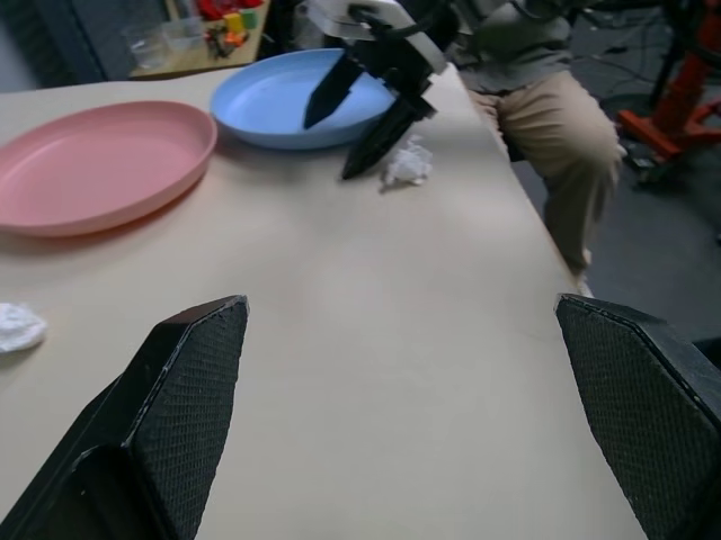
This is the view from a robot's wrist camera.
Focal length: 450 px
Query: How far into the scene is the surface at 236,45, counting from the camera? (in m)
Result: 1.051m
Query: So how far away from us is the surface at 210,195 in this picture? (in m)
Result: 0.346m
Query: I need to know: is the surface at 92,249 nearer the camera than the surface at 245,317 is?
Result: no
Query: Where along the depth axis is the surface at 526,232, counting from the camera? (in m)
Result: 0.290m
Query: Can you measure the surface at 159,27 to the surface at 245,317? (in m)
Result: 1.187m
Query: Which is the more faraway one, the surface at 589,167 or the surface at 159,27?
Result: the surface at 159,27
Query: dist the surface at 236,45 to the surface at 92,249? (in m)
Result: 0.917m
